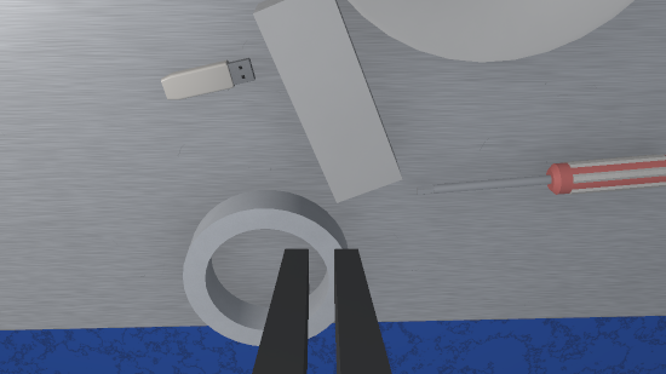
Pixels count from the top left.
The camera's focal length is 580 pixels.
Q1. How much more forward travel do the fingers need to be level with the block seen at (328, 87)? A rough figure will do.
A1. Roughly 15 cm.

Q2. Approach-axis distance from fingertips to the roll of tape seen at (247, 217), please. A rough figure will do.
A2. Roughly 16 cm.

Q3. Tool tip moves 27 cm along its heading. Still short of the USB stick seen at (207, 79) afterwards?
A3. No.

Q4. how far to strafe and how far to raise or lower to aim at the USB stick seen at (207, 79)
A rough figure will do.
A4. Left: 6 cm / up: 1 cm.

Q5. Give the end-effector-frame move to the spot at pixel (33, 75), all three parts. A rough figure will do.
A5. Left: 16 cm / up: 1 cm / forward: 18 cm.

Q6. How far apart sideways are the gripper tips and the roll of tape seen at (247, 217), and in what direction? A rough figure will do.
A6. Left: 4 cm.

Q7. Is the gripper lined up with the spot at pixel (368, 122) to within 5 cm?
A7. Yes.

